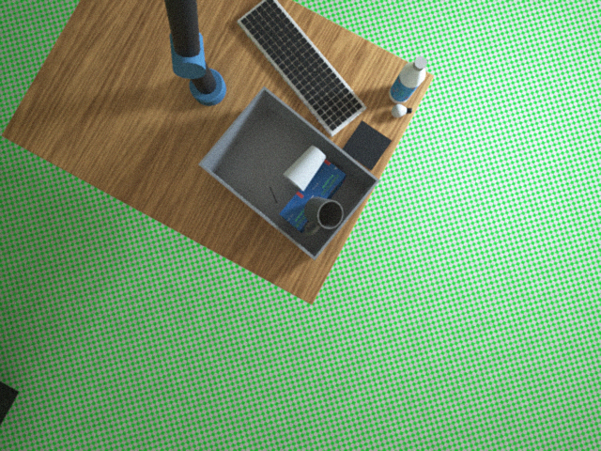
(1) Give me the depth of the cup near [305, 167]. Use a full sentence.
Solution: The picture puts the cup near [305, 167] at a depth of 83.5 centimetres.
(2) Need depth of the tile near [366, 145] from the camera. Use a full sentence.
Solution: The picture puts the tile near [366, 145] at a depth of 95.9 centimetres.
(3) Give me the depth of the keyboard near [301, 66]. Use a full sentence.
Solution: In camera coordinates, the keyboard near [301, 66] has a depth of 95.2 centimetres.
(4) Camera-to-mug near [326, 215] range? Use a full sentence.
Solution: From the lens, the mug near [326, 215] is about 88.4 centimetres away.
(5) is the point at [394, 97] more distant from the lens than the point at [315, 7]
Solution: No.
